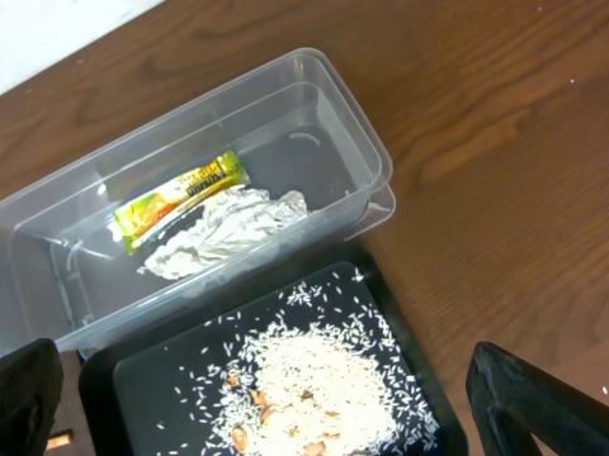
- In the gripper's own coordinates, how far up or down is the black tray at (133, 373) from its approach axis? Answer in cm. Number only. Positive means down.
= 20.8
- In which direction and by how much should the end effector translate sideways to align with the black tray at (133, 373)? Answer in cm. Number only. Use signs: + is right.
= -11.6
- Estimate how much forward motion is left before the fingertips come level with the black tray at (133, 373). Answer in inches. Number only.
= 8.4
